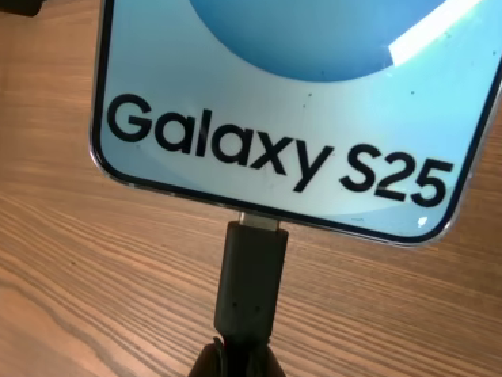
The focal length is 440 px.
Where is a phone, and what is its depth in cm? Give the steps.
Location: (301, 76)
Edge pixels: (94, 103), (497, 103)
Apparent size = 497 − 94 = 403 px
Actual size ≈ 7.0 cm
Distance from the camera = focal length × actual size ÷ apparent size = 440 × 7.0 ÷ 403 = 7.6 cm
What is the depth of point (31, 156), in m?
0.54
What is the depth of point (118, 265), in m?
0.45
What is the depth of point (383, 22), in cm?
7.2
